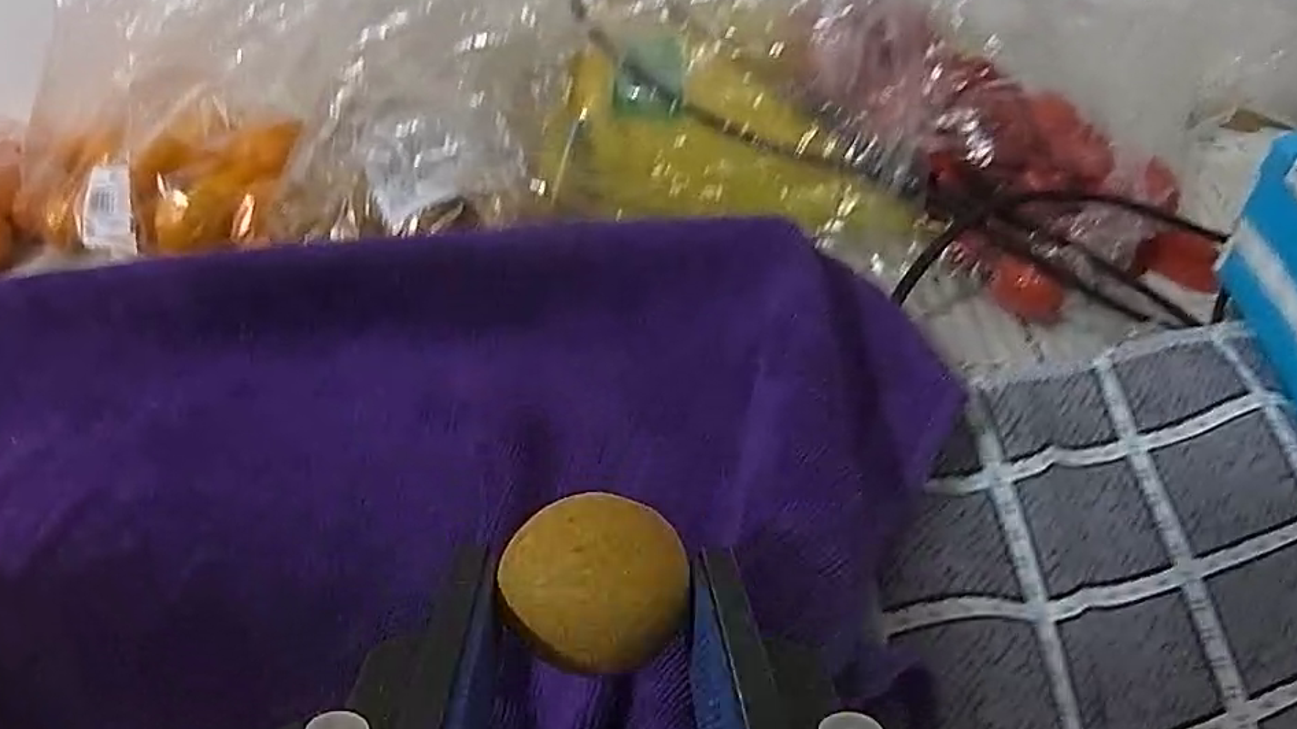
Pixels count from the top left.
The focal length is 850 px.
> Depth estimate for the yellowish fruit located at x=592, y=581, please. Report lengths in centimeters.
10.9 cm.
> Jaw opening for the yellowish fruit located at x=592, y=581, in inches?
1.0 in.
